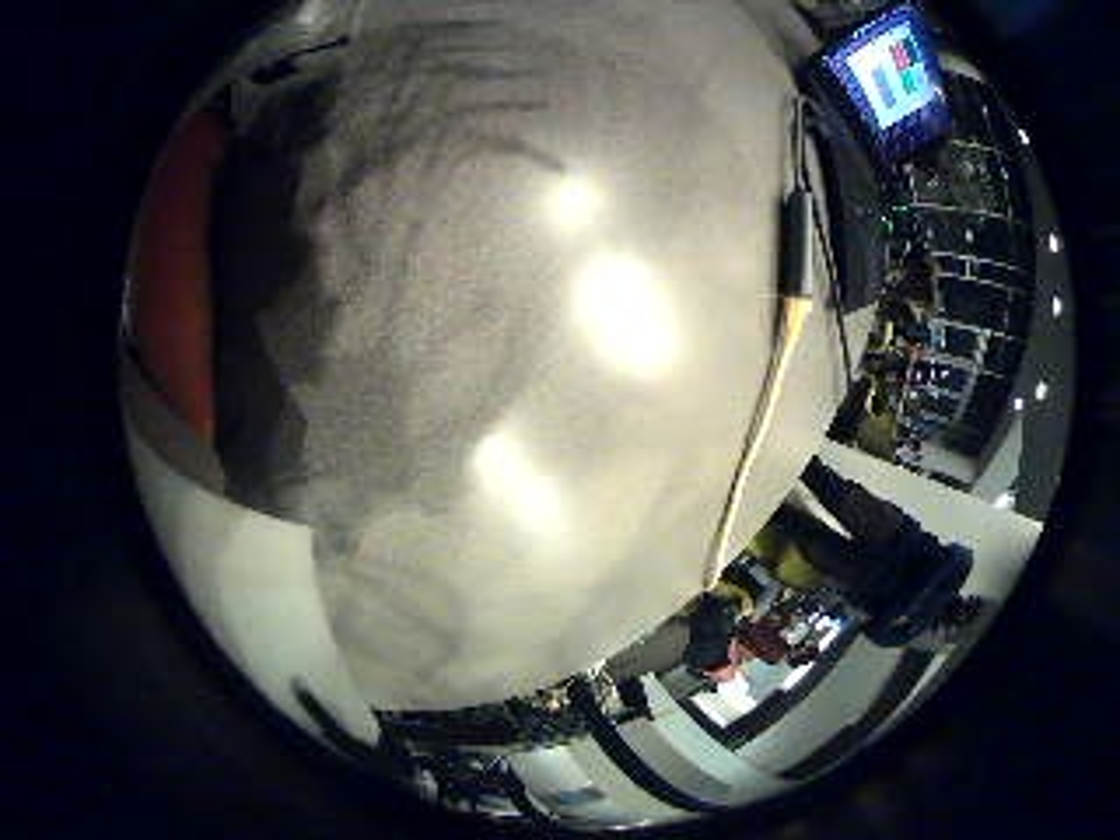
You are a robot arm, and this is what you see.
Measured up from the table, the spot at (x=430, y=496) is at 0 millimeters.
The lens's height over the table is 79 millimeters.
